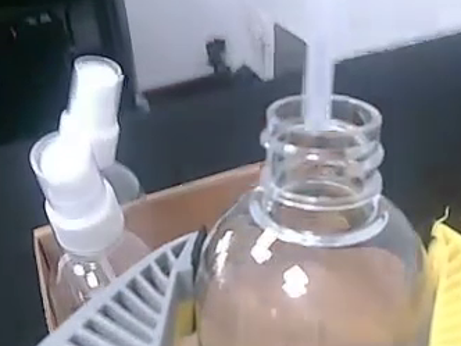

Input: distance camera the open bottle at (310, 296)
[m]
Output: around 0.106 m
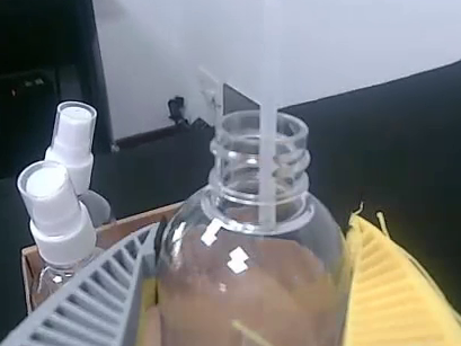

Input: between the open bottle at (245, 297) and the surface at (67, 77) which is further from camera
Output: the surface at (67, 77)
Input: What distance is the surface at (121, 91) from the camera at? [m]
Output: around 1.861 m
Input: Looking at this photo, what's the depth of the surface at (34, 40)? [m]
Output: around 1.603 m
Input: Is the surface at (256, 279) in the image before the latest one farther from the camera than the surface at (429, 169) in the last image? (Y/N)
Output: N
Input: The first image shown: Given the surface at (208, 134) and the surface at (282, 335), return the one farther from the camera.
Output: the surface at (208, 134)
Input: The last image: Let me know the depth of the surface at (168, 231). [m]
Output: around 0.121 m
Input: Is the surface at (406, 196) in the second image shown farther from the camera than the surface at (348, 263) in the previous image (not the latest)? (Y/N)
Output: Y
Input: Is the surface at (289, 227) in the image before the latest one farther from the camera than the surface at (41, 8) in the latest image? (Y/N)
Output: N
